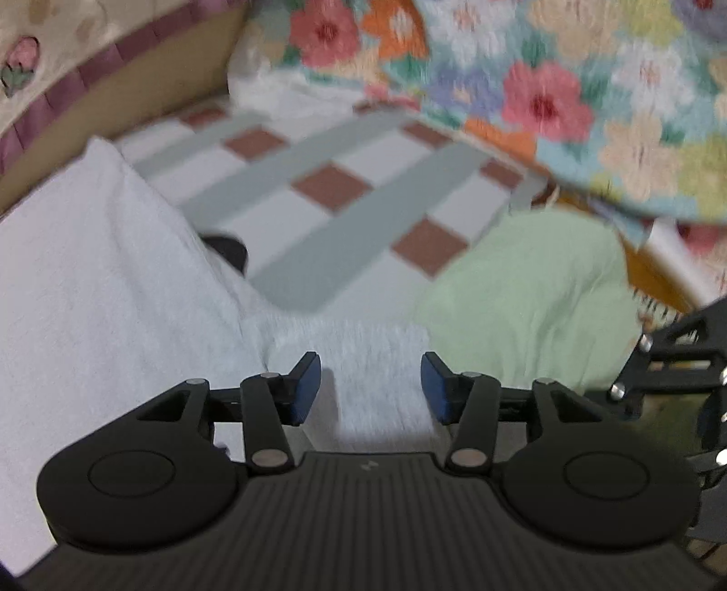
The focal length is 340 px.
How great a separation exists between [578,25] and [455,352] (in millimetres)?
507

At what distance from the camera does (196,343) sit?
228 millimetres

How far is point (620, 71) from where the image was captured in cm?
33.0

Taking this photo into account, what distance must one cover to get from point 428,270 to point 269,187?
19.8 centimetres

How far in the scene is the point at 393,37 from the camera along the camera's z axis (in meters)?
0.49

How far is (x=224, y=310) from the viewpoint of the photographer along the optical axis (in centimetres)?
25.3

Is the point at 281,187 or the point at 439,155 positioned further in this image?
the point at 439,155

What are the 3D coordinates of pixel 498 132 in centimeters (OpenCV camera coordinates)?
(21.7, -24.8, 49.9)

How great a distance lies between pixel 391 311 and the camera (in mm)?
282

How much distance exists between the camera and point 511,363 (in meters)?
0.23

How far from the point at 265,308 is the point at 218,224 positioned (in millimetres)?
117

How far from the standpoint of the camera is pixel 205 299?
256 millimetres

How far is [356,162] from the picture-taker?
1.346 feet

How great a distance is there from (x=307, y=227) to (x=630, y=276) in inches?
16.51

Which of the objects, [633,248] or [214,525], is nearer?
[214,525]

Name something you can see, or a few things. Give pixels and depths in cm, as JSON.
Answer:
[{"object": "floral quilt", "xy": [567, 91], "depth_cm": 41.1}, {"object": "pale green blanket", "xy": [527, 291], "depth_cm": 25.9}]

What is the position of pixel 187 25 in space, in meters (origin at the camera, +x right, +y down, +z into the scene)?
(-0.262, -0.371, 0.333)

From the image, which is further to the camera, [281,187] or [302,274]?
[281,187]
